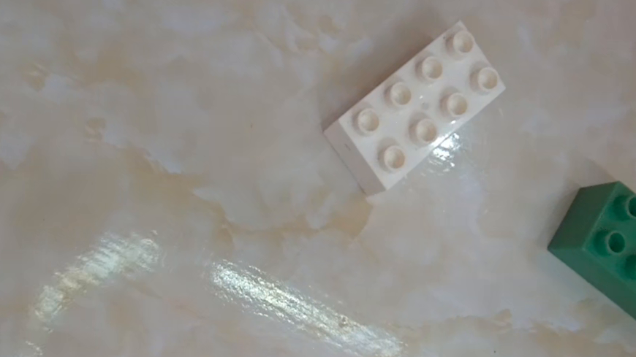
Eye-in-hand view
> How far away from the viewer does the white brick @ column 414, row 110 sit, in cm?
Approximately 18.6 centimeters.
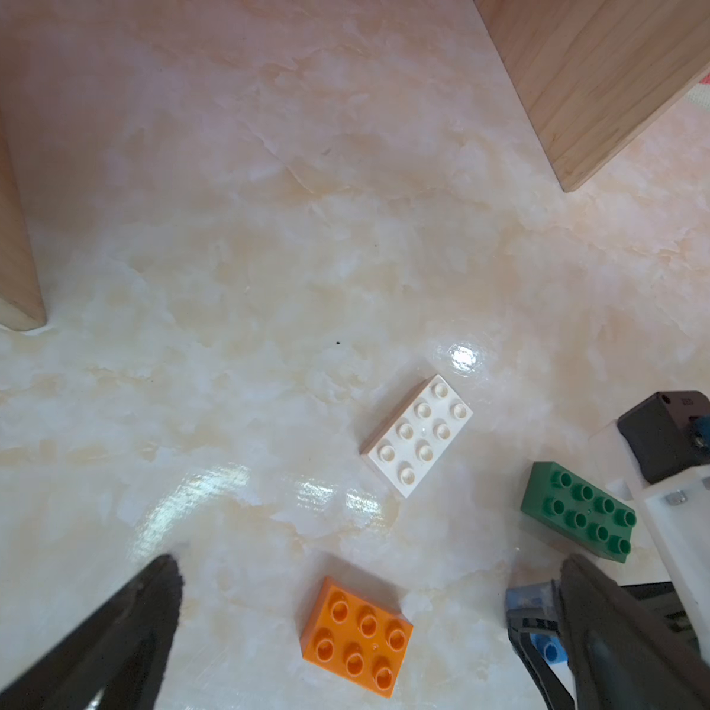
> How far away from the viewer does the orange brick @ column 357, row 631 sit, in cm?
Approximately 19.5 centimeters.
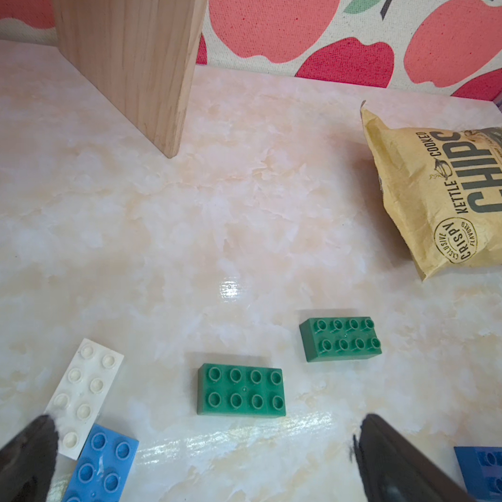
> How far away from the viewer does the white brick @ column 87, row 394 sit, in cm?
Approximately 21.1 centimeters.
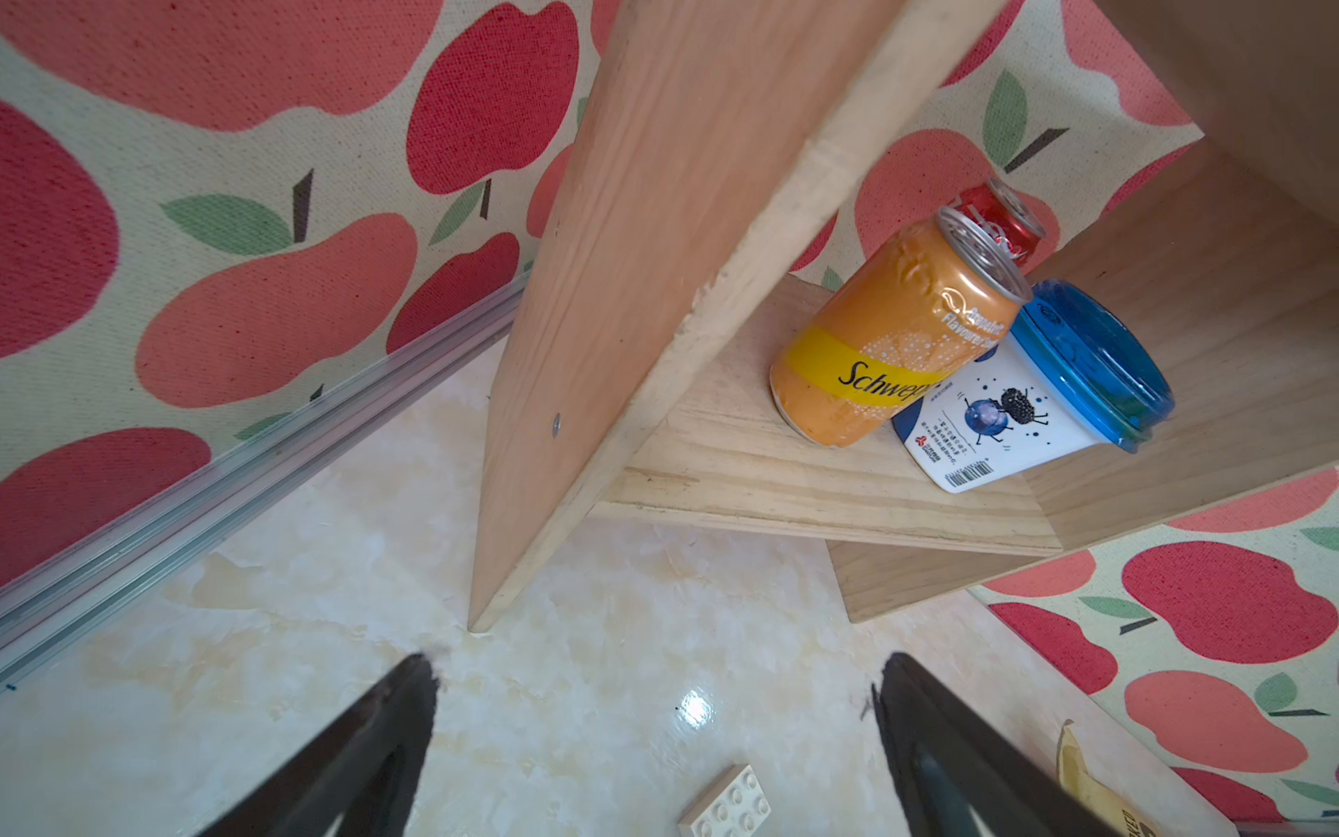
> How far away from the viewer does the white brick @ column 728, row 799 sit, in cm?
Approximately 33.6 centimeters.
